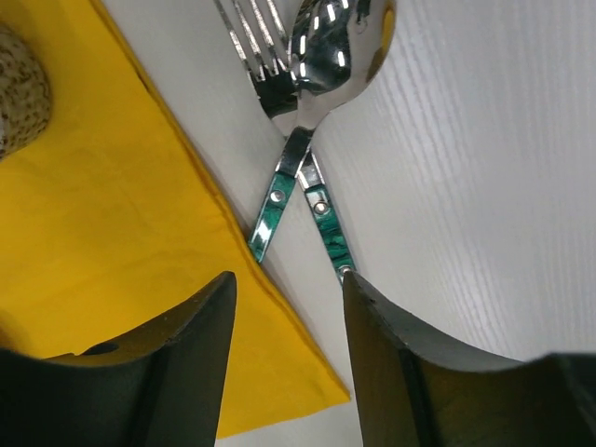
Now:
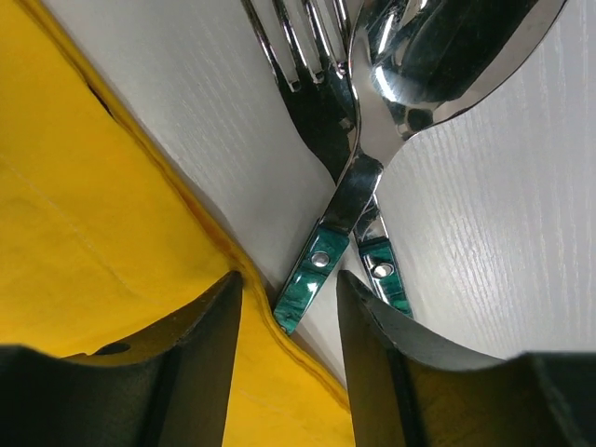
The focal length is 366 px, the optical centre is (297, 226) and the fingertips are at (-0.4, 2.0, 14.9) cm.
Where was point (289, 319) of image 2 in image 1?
[258, 250]
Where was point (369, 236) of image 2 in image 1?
[310, 181]
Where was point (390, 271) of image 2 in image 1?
[327, 208]
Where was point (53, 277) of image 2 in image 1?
[96, 210]
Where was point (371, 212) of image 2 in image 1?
[309, 161]
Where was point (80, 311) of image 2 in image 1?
[110, 239]
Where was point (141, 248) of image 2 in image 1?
[157, 188]
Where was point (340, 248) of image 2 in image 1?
[290, 186]
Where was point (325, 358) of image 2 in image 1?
[284, 288]
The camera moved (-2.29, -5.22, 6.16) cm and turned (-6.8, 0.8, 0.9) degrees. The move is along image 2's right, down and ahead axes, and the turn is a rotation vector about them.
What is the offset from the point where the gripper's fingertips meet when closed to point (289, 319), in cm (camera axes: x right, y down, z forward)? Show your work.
Same point in image 1: (258, 250)
Lens distortion: small
Corrected for the turn = (258, 250) rotated by (6.8, -0.8, -0.9) degrees = (253, 207)
Shift in y = 207 − 319 = -112 px
Pixels from centre = 207 − 226 = -19 px
Depth = (focal length × move down − pixels from centre × move ahead) / shift = (366 × (-5.22) − (-19) × 6.16) / (-112) = (-1910.52 − (-117.04)) / (-112) = -1793.48 / (-112) = 16.0 cm
Right of the camera = (x − centre x) × depth / focal length = (289 − 297) × 16.0 / 366 = -0.3 cm
Down from the camera = (y − centre y) × depth / focal length = (319 − 226) × 16.0 / 366 = 4.1 cm
From the fingertips = (right, down, depth) − fingertips = (-0.3, 4.1, 16.0) − (-0.4, 2.0, 14.9) = (0.1, 2.1, 1.1) cm
Between the fingers? no
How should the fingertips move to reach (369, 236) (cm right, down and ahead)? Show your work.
Same point in image 1: (310, 181)
Lens distortion: small
Corrected for the turn = (310, 181) rotated by (6.8, -0.8, -0.9) degrees = (304, 136)
Shift in y = 136 − 236 = -100 px
Pixels from centre = 136 − 226 = -90 px
Depth = (focal length × move down − pixels from centre × move ahead) / shift = (366 × (-5.22) − (-90) × 6.16) / (-100) = (-1910.52 − (-554.4)) / (-100) = -1356.12 / (-100) = 13.6 cm
Right of the camera = (x − centre x) × depth / focal length = (369 − 297) × 13.6 / 366 = 2.7 cm
Down from the camera = (y − centre y) × depth / focal length = (236 − 226) × 13.6 / 366 = 0.4 cm
From the fingertips = (right, down, depth) − fingertips = (2.7, 0.4, 13.6) − (-0.4, 2.0, 14.9) = (3.1, -1.6, -1.3) cm
Between the fingers? no
